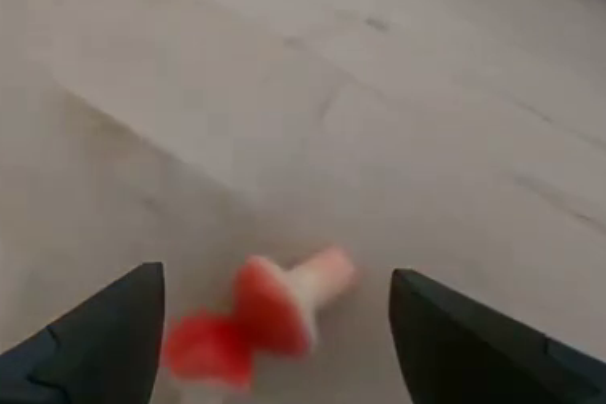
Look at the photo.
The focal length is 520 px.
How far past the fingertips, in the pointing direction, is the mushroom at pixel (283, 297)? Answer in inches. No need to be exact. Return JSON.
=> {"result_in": 1}
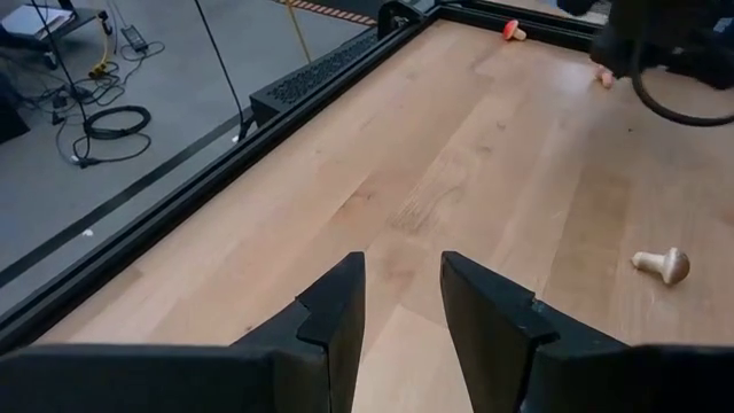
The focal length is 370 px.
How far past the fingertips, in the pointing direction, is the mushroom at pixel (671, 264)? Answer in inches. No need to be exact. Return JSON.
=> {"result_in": 6}
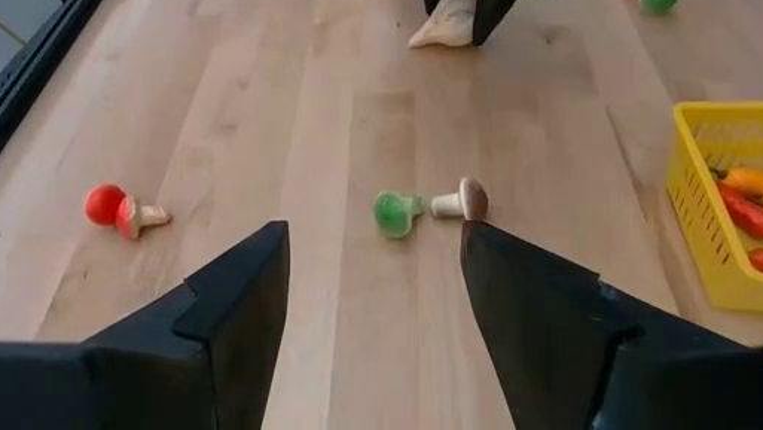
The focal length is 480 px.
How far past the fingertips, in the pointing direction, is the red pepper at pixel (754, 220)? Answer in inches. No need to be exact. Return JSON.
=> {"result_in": 6}
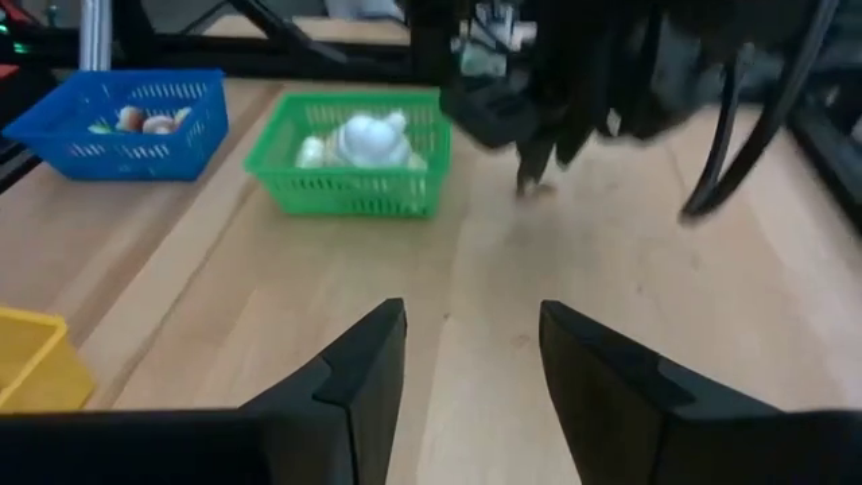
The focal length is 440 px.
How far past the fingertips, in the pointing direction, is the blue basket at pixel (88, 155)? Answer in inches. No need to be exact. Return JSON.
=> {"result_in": 11}
